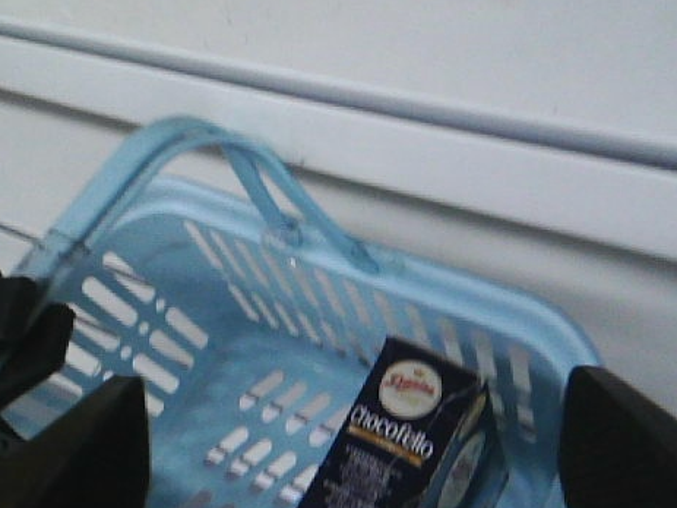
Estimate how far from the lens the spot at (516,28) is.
9.1 inches

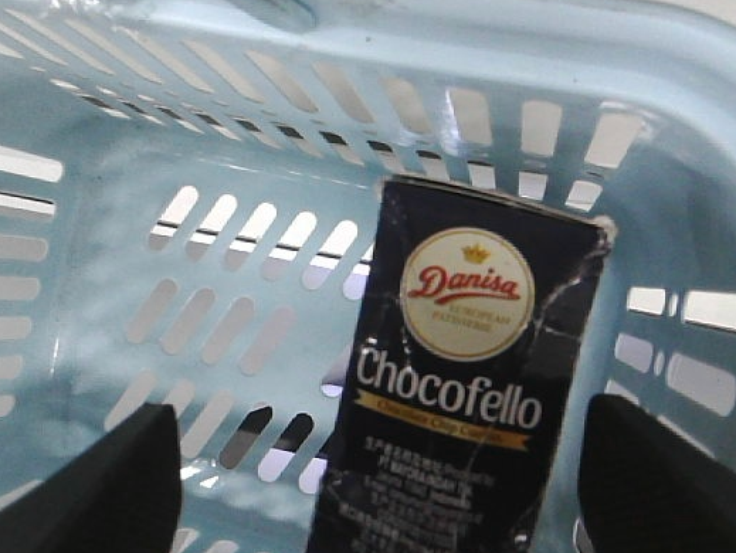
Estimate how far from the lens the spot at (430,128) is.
7.3 inches

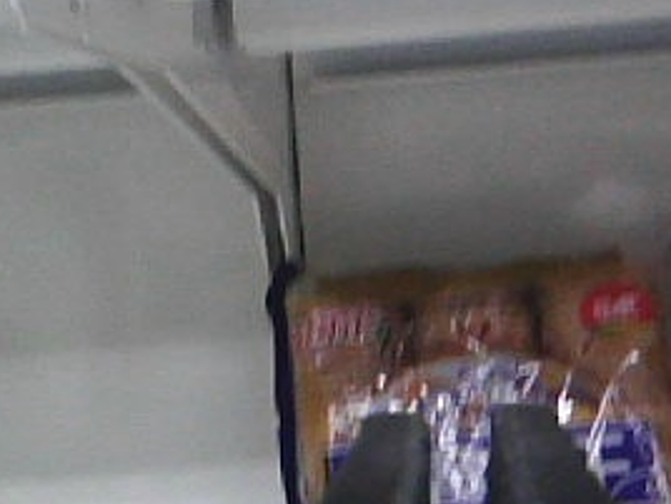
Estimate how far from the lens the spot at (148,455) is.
25.0 inches

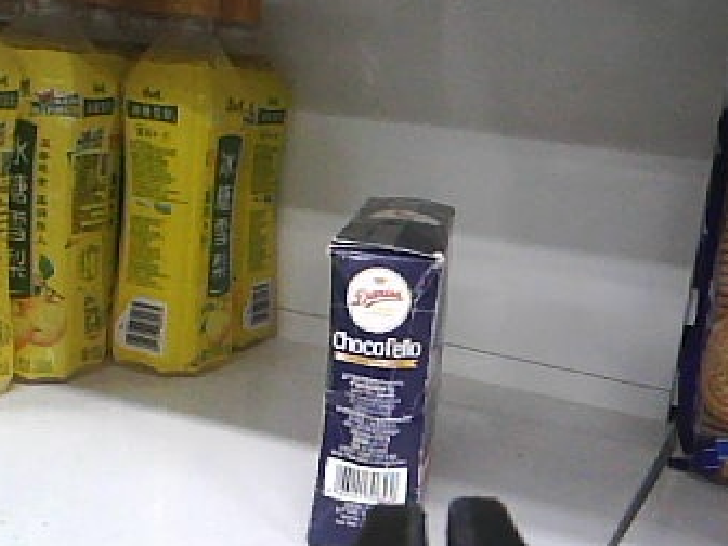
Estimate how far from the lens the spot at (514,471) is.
20.2 inches

